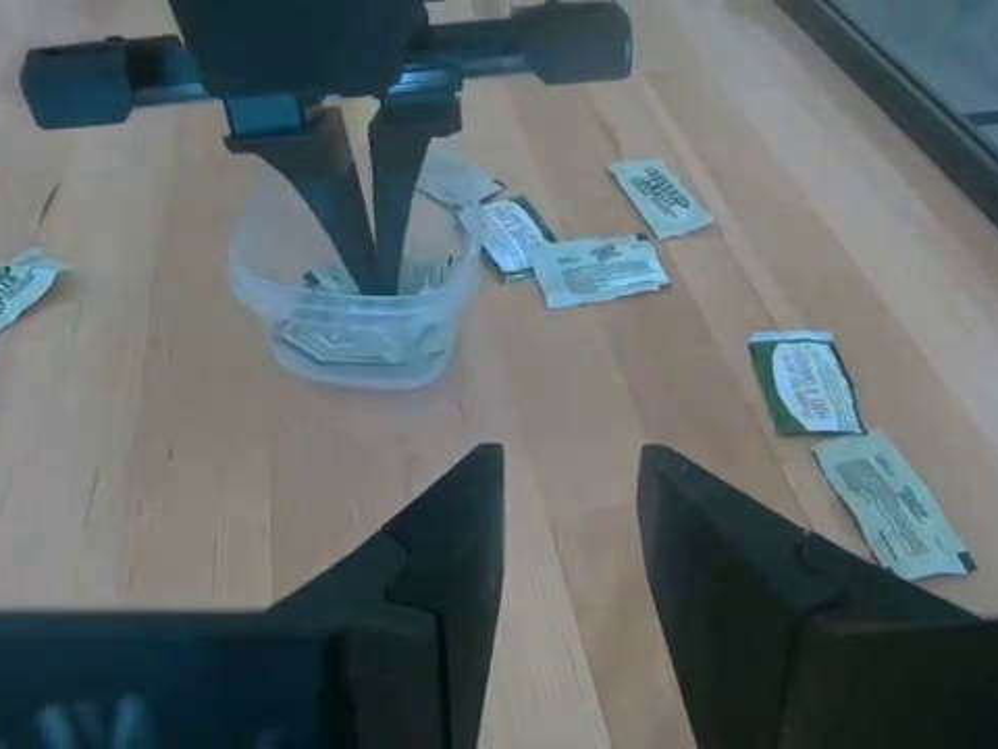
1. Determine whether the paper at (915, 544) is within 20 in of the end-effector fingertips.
Yep
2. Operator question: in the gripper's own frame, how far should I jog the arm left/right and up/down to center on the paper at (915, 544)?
Right by 5.3 in, then down by 3.4 in
